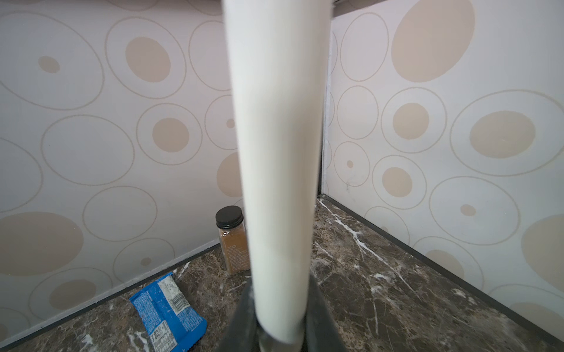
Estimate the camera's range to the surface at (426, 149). It's 332 millimetres away.
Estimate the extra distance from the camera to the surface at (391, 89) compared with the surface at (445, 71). Depth difference is 68 millimetres.
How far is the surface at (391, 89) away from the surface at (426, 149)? I get 115 millimetres.
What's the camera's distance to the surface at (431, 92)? I'd say 303 millimetres.
